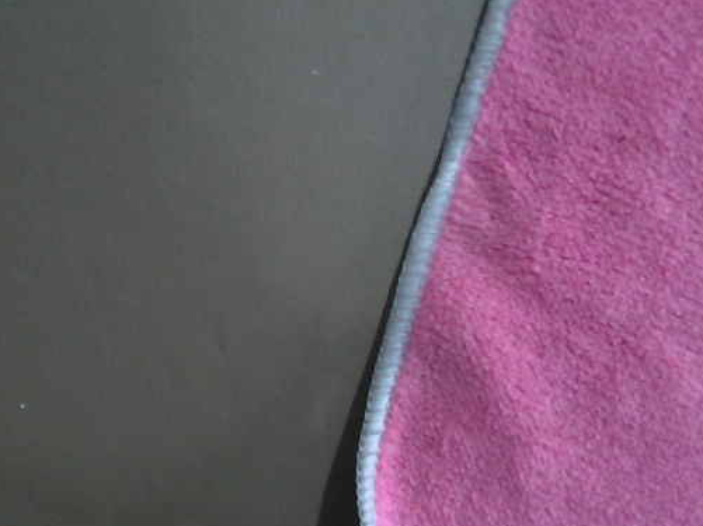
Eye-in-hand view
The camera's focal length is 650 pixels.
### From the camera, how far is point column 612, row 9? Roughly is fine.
around 173 mm

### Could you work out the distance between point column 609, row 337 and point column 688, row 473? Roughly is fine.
around 45 mm

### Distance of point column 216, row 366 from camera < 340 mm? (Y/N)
Y

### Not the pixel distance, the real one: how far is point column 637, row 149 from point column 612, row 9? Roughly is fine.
around 37 mm

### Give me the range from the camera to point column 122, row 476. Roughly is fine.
around 165 mm

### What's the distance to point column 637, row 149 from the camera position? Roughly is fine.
around 174 mm

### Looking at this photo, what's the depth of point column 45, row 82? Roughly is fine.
around 161 mm

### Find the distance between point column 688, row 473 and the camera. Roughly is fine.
around 178 mm

